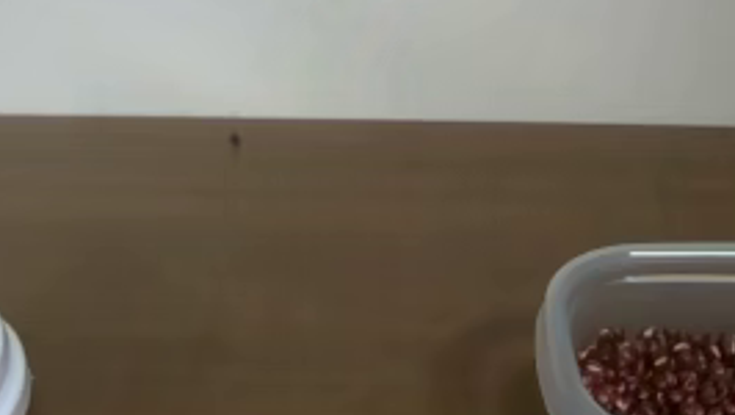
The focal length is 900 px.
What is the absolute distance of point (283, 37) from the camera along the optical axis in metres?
0.611

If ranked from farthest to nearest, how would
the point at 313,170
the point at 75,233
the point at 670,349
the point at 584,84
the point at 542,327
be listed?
the point at 584,84 → the point at 313,170 → the point at 75,233 → the point at 670,349 → the point at 542,327

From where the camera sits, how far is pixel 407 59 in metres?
0.610

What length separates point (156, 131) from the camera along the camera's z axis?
0.625 metres

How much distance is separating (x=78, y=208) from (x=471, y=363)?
0.262 metres

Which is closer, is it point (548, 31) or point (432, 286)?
point (432, 286)

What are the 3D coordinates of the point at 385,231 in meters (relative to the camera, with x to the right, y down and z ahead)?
(0.011, 0.013, 0.498)

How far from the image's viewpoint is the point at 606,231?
1.613 feet

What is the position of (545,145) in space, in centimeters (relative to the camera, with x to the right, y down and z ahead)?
(11.9, -4.1, 58.9)

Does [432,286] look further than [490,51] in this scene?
No

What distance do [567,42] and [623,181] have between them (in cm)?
10.9

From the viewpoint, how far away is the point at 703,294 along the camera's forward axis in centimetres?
32.9

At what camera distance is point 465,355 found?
39.8 cm

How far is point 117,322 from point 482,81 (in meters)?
0.304

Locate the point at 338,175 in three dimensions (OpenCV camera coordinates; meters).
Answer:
(-0.017, -0.019, 0.559)

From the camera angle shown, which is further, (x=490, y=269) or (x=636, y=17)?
(x=636, y=17)

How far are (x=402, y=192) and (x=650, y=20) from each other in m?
0.205

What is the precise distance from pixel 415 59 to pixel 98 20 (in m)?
0.216

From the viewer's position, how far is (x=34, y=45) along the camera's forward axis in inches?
24.80

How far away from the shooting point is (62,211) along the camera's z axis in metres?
0.527

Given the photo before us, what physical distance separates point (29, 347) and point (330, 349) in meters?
0.136

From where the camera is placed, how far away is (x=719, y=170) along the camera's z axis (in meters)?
0.554

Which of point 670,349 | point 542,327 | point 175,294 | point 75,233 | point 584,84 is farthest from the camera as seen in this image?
point 584,84
